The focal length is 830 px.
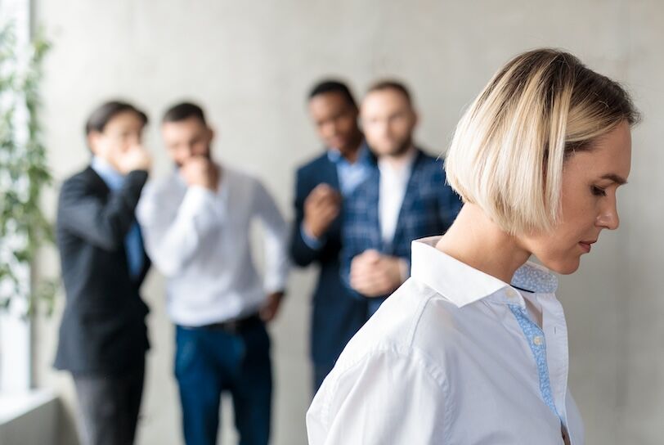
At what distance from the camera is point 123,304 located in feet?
10.0

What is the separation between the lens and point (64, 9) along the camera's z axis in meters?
3.91

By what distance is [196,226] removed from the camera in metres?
3.28

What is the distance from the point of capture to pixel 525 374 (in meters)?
1.00

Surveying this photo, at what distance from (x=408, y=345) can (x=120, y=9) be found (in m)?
3.41

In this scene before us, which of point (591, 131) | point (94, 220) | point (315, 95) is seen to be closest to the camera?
point (591, 131)

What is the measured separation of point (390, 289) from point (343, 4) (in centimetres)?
155

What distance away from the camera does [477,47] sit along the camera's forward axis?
12.6ft

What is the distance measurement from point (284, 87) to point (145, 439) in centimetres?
184

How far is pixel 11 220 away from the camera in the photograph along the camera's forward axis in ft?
12.0

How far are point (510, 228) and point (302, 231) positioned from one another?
2378 millimetres

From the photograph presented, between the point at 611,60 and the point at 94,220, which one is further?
the point at 611,60

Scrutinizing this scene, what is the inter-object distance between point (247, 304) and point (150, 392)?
3.18 feet

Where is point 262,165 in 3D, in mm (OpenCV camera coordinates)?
(-327, -269, 3939)

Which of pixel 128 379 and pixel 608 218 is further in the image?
pixel 128 379

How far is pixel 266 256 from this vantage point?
12.4 feet

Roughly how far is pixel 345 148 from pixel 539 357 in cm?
249

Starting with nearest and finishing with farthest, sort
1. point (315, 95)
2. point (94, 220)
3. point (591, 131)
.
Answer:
point (591, 131) → point (94, 220) → point (315, 95)

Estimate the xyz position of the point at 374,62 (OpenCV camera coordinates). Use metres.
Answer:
(0.20, -0.74, 3.86)

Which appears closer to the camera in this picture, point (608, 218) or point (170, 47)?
point (608, 218)

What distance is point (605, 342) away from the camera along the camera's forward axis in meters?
3.86

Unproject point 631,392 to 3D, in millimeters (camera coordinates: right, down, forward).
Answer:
(1391, 787, 3865)

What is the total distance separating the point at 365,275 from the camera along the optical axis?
2.92m
